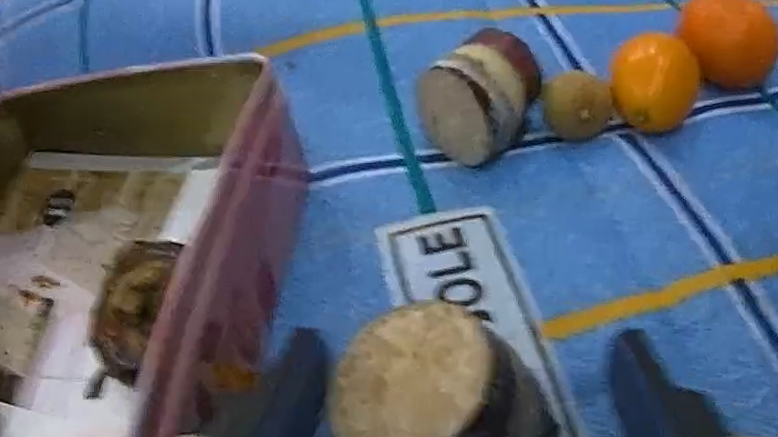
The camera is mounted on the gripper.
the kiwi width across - 26 millimetres
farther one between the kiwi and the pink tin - the kiwi
